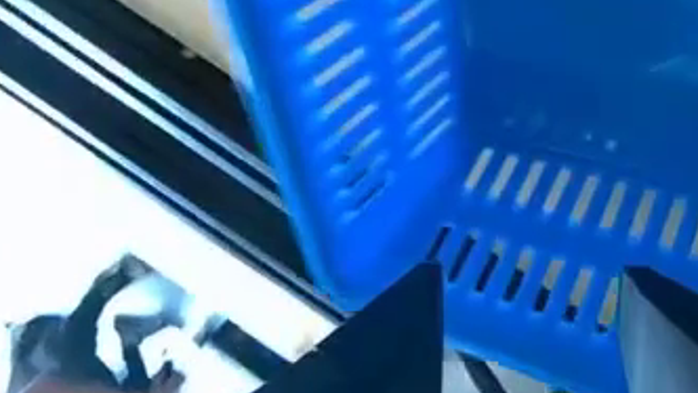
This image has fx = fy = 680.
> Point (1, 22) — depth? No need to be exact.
around 32 cm
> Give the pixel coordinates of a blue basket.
(633, 22)
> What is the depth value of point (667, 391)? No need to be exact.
around 8 cm
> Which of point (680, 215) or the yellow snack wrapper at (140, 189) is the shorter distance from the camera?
no yellow snack wrapper visible
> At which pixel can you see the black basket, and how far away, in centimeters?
not found
